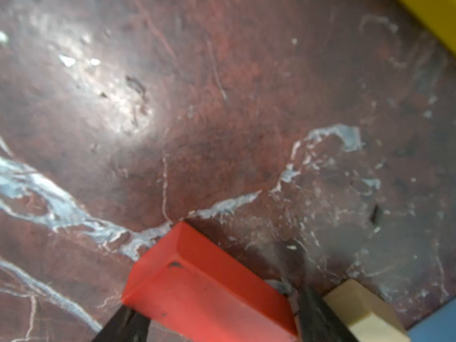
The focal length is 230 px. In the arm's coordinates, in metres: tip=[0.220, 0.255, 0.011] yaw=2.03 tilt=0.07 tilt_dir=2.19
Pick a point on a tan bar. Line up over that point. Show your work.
Tan bar: pixel (363, 321)
Spot straight below the gripper: (224, 298)
Gap right in the picture ~ 0.049 m
Gap up in the picture ~ 0.004 m
Picture right, in the arm's axes = (cos(yaw), sin(yaw)) = (cos(2.03), sin(2.03)) = (-0.443, 0.896)
Picture up, in the arm's axes = (-sin(yaw), cos(yaw)) = (-0.896, -0.443)
Move = gap right * picture right + gap up * picture up = 0.049 * (-0.443, 0.896) + 0.004 * (-0.896, -0.443) = (-0.025, 0.042) m
New position = tip + move = (0.220, 0.255) + (-0.025, 0.042) = (0.195, 0.297) m
Distance to move = sqrt((-0.025)**2 + 0.042**2) = 0.049 m
Already lined up (within 0.02 m)? 0.049 >= 0.02, so no
